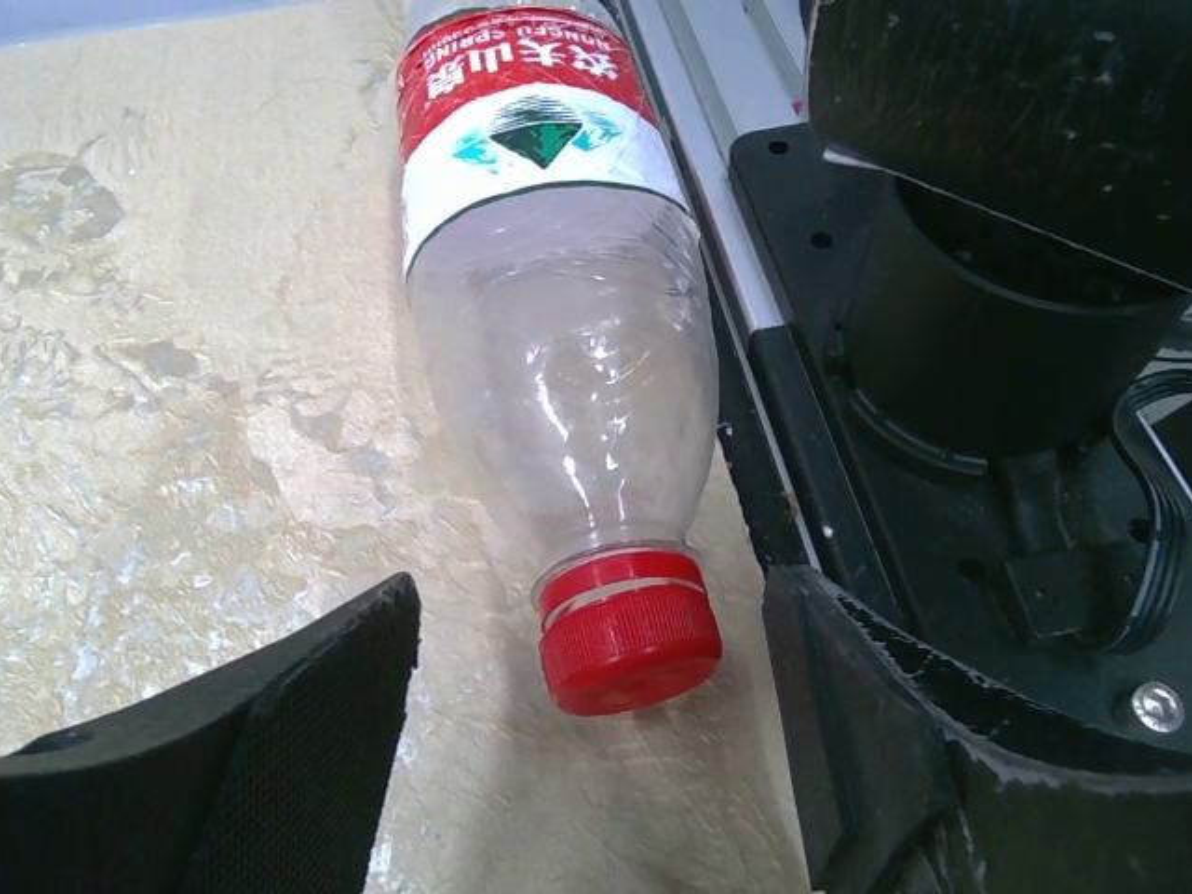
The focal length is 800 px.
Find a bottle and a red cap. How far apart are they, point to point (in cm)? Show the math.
Bottle: at (555, 280), depth ≈ 16.6 cm
Red cap: at (632, 647), depth ≈ 13.2 cm
Gap across the image ≈ 7.0 cm
Depth gap = 16.6 - 13.2 = 3.4 cm
Distance = √(gap across the image² + depth gap²) = √(7.0² + 3.4²) = 7.8 cm
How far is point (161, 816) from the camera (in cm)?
6.0
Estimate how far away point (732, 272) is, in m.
0.229
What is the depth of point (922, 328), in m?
0.155
